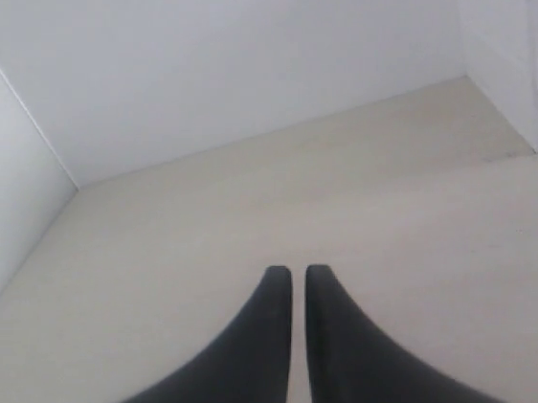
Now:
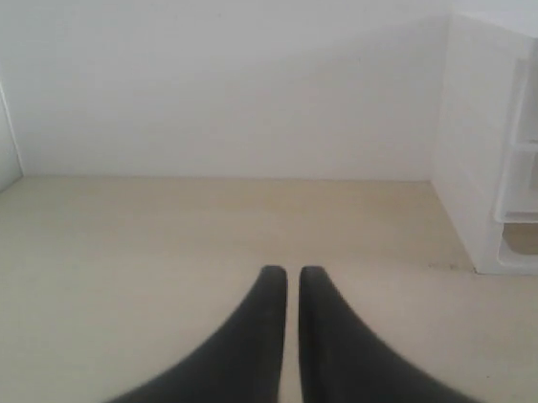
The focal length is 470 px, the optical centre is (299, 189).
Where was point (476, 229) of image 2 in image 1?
[523, 107]
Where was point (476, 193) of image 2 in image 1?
[514, 70]
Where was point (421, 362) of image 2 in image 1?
[492, 256]
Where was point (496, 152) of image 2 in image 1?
[523, 17]
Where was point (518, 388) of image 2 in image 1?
out of view
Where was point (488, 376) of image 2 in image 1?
out of view
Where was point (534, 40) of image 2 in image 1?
out of view
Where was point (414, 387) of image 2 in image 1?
on the gripper
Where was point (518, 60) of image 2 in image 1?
out of view
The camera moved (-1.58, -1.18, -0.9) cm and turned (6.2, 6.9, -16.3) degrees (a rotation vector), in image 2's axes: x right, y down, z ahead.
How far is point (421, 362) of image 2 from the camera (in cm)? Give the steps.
Same point in image 1: (492, 256)
Lens distortion: small
Without the rotation = (492, 256) rotated by (-6.2, -6.9, 16.3) degrees = (401, 348)
Disparity in x = 401 - 421 = -20 px
Pixels from centre = 401 - 299 = 102 px
Depth = (focal length * move right - pixels from centre * move ahead) / disparity = (470 * (-1.58) - 102 * (-0.9)) / (-20) = (-742.6 - (-91.8)) / (-20) = -650.8 / (-20) = 32.5 cm
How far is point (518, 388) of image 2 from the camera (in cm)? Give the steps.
Same point in image 1: out of view, so can't triangulate
Depth by eye: about 30.6 cm
